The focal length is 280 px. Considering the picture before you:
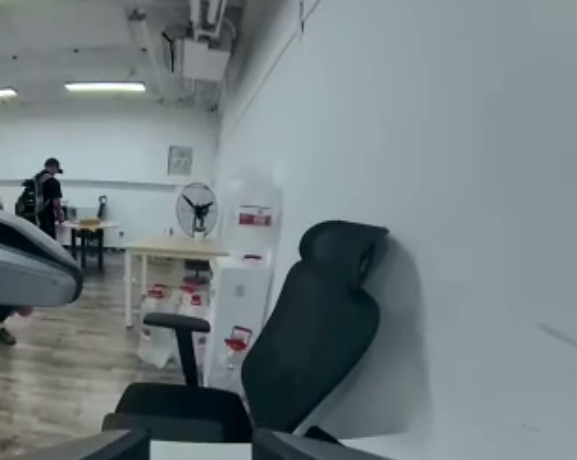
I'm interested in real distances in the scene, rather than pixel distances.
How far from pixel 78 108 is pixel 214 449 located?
5.72m

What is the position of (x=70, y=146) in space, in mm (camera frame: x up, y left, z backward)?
(1693, 3647, -4125)

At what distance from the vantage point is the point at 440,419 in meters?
0.45

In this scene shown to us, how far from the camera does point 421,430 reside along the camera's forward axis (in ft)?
1.57

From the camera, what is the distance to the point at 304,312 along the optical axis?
0.82m

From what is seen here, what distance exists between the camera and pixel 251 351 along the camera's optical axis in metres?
0.99

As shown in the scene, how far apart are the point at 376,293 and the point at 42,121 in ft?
19.42

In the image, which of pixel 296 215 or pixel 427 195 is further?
pixel 296 215

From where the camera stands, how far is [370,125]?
2.804 ft

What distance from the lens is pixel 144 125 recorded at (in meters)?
4.51

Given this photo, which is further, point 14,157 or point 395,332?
point 14,157

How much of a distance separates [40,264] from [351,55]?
3.601 ft

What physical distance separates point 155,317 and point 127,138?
15.036 feet

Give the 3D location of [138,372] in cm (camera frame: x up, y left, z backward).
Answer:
(-97.8, 101.7, -162.5)

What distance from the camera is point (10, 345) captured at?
1.43 metres

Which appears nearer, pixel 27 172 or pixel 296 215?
pixel 296 215

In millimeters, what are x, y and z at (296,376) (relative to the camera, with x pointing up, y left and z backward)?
(-373, -37, -690)

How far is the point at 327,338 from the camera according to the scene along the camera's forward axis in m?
0.65

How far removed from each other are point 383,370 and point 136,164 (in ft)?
16.33

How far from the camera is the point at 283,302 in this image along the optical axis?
0.97 metres

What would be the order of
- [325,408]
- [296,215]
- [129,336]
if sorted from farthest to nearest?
[129,336], [296,215], [325,408]

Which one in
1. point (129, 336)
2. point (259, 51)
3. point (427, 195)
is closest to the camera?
point (427, 195)

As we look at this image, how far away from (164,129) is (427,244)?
16.341 feet
